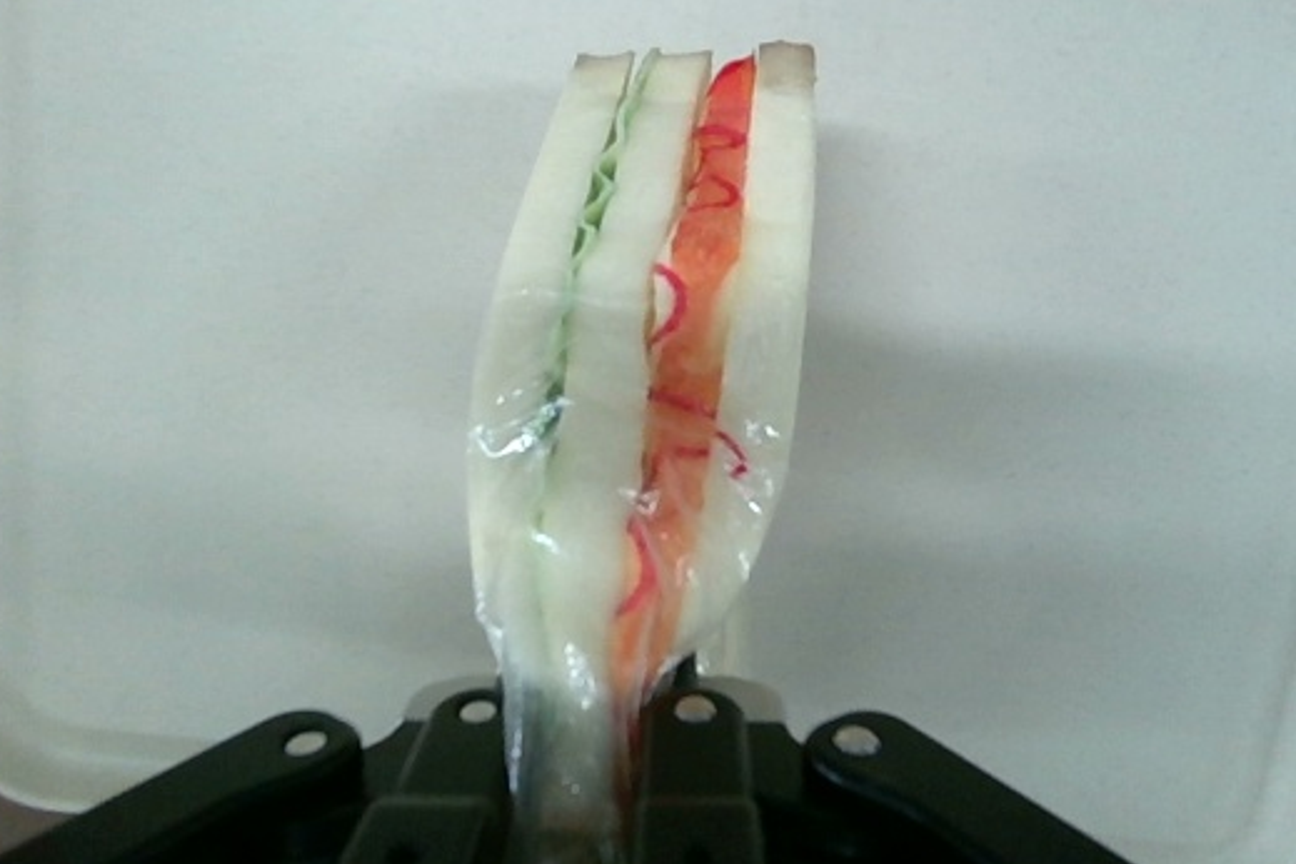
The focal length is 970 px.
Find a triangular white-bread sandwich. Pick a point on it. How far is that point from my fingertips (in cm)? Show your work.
Where the fingertips would meet: pixel (616, 635), depth ≈ 16.3 cm
Triangular white-bread sandwich: pixel (635, 398), depth ≈ 13.2 cm
Ahead = object depth − fingertip depth = 13.2 − 16.3 = -3.1 cm
Right of the fingertips ≈ 0.5 cm
Down from the fingertips ≈ -4.2 cm
Distance = √(ahead² + right² + down²) = √((-3.1)² + 0.5² + (-4.2)²) = 5.2 cm
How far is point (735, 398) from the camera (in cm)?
13.3
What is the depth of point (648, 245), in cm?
14.5
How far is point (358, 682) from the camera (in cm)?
26.7
